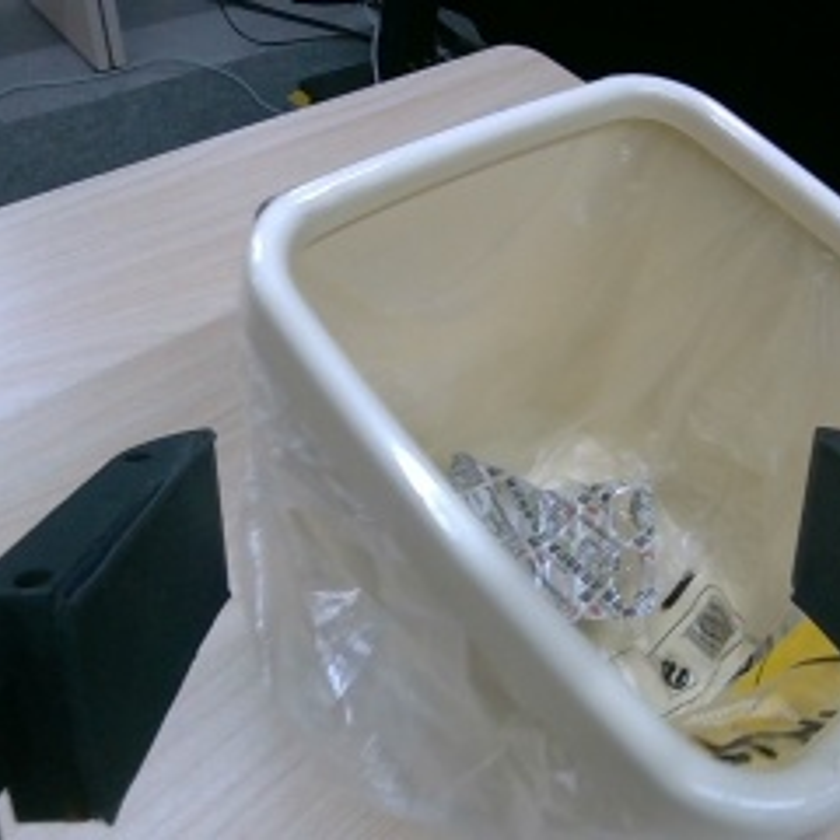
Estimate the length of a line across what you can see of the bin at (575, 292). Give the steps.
Real span: about 23.1 cm
Edges: (347, 780), (815, 181)
Apparent span = sqrt((815 - 347)^2 + (780 - 181)^2) = 760 px
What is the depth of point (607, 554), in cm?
28.3
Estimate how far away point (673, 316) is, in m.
0.27
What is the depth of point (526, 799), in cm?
14.9
